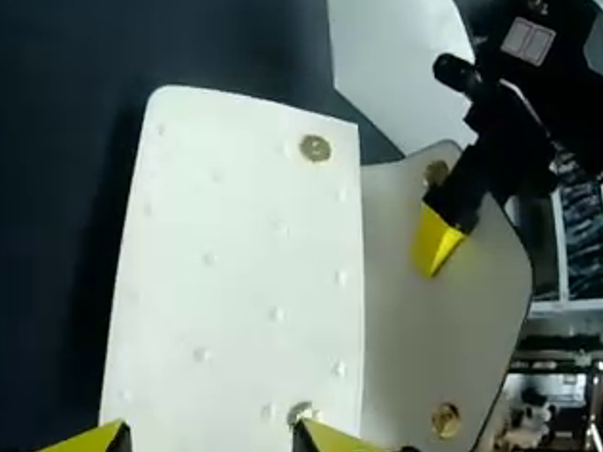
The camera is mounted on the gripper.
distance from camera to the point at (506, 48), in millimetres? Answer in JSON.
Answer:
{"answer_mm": 188}
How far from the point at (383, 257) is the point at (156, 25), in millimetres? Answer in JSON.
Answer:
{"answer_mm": 236}
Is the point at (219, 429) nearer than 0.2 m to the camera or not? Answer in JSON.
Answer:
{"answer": true}
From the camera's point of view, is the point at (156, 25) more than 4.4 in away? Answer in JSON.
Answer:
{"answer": true}
